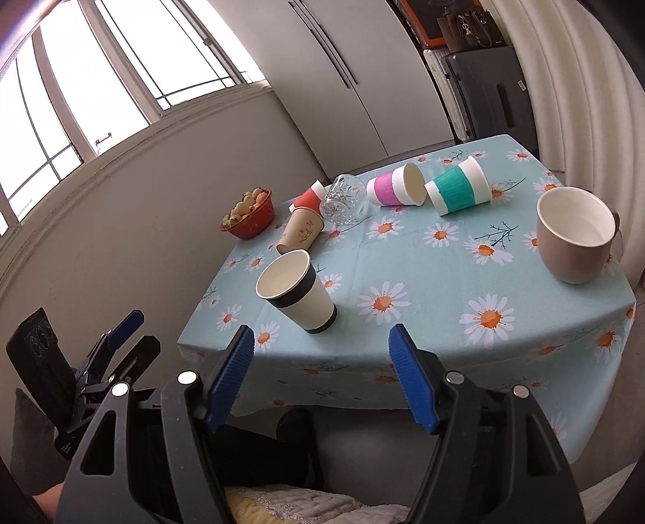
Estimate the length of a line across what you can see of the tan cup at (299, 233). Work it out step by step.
Physical size: about 5.6 cm
Edge pixels: (286, 227), (313, 240)
Size in the image = sqrt((313 - 286)^2 + (240 - 227)^2) = 30 px
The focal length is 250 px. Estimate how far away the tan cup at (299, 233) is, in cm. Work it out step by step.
Distance from the camera = focal length * physical size / size in the image = 250 * 5.6 / 30 = 46.7 cm
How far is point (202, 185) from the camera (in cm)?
92.9
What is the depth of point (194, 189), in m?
0.891
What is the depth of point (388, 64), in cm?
110.1
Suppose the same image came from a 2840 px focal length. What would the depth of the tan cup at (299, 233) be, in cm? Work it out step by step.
Distance from the camera = focal length * physical size / size in the image = 2840 * 5.6 / 30 = 530.1 cm
